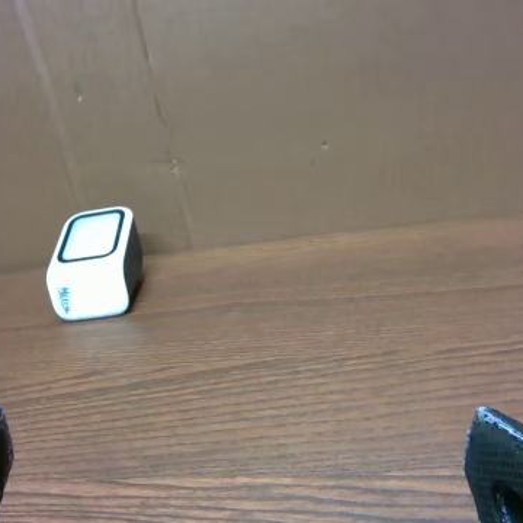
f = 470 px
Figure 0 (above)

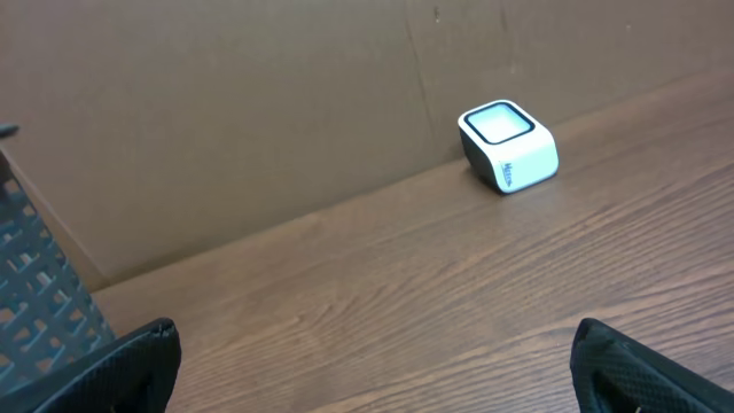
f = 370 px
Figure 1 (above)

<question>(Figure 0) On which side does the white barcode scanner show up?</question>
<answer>Left</answer>
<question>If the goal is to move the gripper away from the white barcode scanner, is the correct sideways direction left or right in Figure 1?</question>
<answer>Left</answer>
